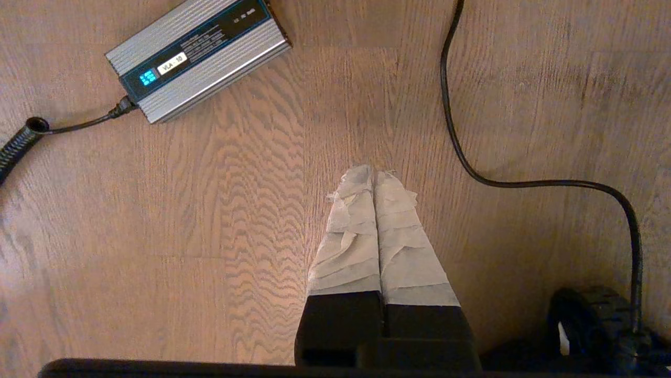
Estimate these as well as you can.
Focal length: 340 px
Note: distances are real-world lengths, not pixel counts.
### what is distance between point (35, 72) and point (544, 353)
Approximately 92.7 centimetres.

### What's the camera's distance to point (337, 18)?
47.1 centimetres or so.

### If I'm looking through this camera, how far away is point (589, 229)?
The depth is 53.5 centimetres.

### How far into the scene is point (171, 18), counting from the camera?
It's about 43.7 centimetres away.

